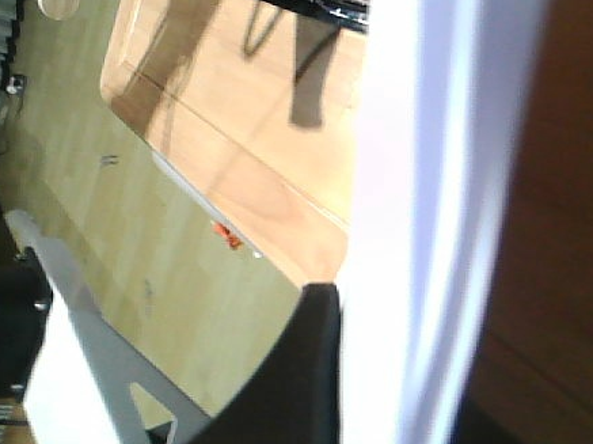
Question: Who's farther from the camera here, the spot at pixel (247, 162) or the spot at pixel (194, 425)?
Answer: It would be the spot at pixel (194, 425).

Question: The spot at pixel (500, 125) and the spot at pixel (10, 310): which of them is farther from the lens?
Answer: That's the spot at pixel (10, 310).

Question: Looking at this photo, what's the depth of the spot at pixel (126, 235)? Report lengths in millimetres.
Answer: Somewhere near 2120 mm.

Question: Could you work out the distance between the spot at pixel (84, 414) and the spot at pixel (194, 425)? Report lengths in millimetres.
Answer: Somewhere around 74 mm.

Question: Give me the depth of the spot at pixel (472, 155). Report lengths in millimetres.
Answer: About 94 mm from the camera.

